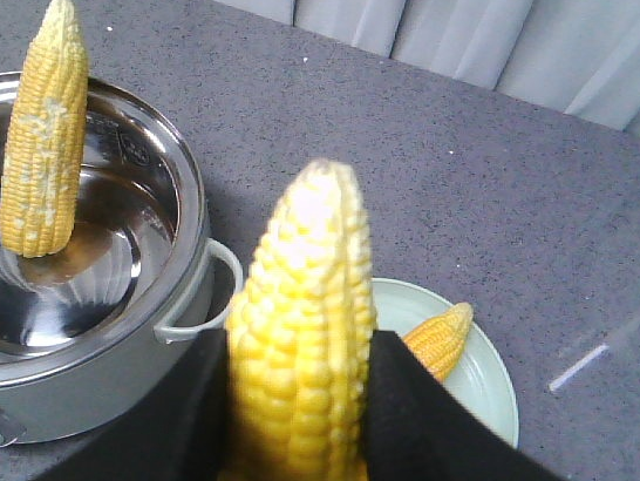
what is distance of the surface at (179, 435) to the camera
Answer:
77 millimetres
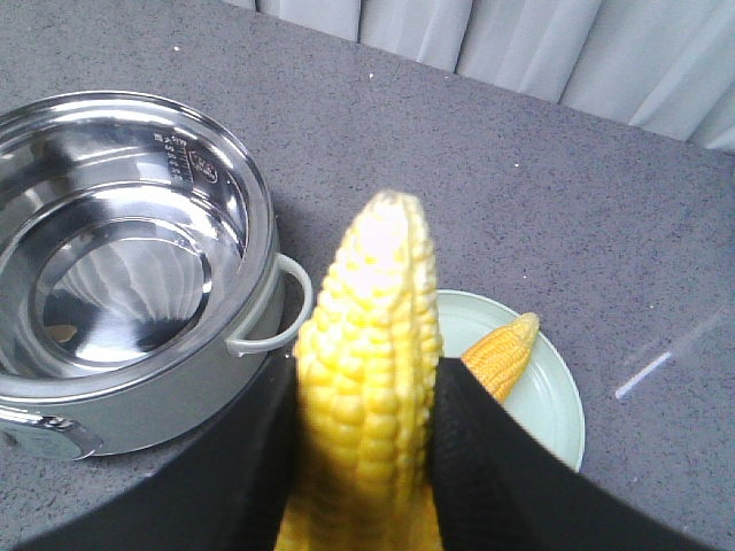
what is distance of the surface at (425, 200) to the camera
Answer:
559 millimetres
